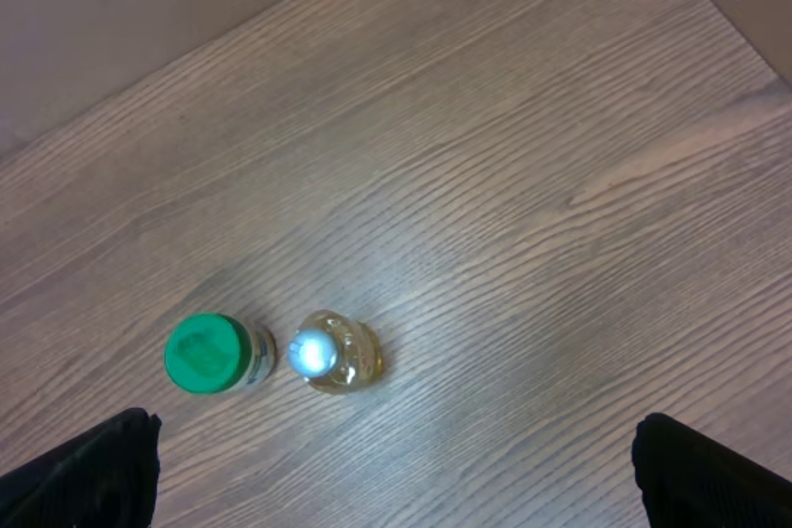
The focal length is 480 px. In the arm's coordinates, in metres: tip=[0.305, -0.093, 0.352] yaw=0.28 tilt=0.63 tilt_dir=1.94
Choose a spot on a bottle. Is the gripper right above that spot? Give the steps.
Bottle: at (335, 357)
Where the gripper would land: (433, 375)
Offset right in the image: about -0.074 m
Offset up in the image: about 0.016 m
Image right, in the arm's axes = (cos(yaw), sin(yaw)) = (cos(0.28), sin(0.28)) = (0.961, 0.276)
Image up, in the arm's axes = (-sin(yaw), cos(yaw)) = (-0.276, 0.961)
Move = offset right * image right + offset up * image up = -0.074 * (0.961, 0.276) + 0.016 * (-0.276, 0.961) = (-0.076, -0.005) m
Goal = tip + move = (0.305, -0.093) + (-0.076, -0.005) = (0.229, -0.098) m
Length of the move = sqrt((-0.076)^2 + (-0.005)^2) = 0.076 m
Lined up (within 0.02 m)? 0.076 >= 0.02, so no
